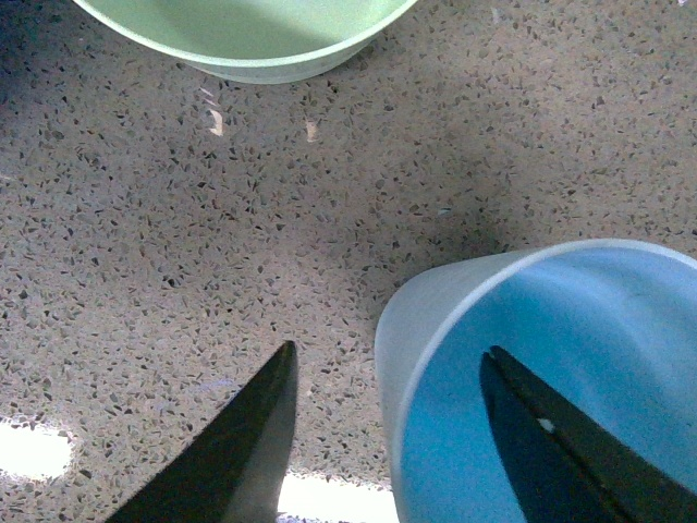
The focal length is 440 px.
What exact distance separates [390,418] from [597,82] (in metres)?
0.155

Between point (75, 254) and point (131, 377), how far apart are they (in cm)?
4.5

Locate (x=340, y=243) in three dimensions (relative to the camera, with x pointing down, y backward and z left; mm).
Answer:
(-9, -153, 3)

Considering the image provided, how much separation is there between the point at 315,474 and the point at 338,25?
159mm

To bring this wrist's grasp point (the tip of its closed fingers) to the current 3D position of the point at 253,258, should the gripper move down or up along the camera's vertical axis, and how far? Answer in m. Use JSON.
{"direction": "up", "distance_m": 0.024}

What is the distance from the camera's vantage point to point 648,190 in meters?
0.167

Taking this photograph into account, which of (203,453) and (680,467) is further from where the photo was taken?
(680,467)

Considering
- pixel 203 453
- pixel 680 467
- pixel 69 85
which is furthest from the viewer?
pixel 69 85

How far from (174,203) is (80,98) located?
0.045 metres

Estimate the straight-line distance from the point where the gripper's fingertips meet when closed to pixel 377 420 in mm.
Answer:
65

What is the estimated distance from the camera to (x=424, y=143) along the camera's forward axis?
156 mm

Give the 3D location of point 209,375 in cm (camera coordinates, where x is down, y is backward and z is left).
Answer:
(3.7, -14.9, 4.8)

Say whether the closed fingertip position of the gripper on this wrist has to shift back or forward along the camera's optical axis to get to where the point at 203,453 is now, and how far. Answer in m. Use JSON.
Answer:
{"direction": "back", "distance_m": 0.036}

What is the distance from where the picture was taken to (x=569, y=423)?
2.86 inches

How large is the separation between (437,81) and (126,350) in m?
0.143

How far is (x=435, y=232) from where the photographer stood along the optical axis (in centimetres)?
15.8

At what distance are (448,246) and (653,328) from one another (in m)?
0.071

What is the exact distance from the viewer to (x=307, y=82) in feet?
0.492

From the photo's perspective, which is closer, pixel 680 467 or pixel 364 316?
pixel 680 467

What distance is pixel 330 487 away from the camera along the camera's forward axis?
0.156 metres

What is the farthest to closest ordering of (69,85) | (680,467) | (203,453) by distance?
(69,85), (680,467), (203,453)

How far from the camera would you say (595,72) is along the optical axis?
0.163 metres

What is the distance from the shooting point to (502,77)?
0.159 metres

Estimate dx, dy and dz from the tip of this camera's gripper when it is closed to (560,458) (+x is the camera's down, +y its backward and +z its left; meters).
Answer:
(0.009, 0.032, -0.025)

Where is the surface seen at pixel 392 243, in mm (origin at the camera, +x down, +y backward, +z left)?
(-9, -156, -16)

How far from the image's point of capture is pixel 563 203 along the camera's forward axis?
0.163 metres

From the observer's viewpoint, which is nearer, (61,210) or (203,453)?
(203,453)
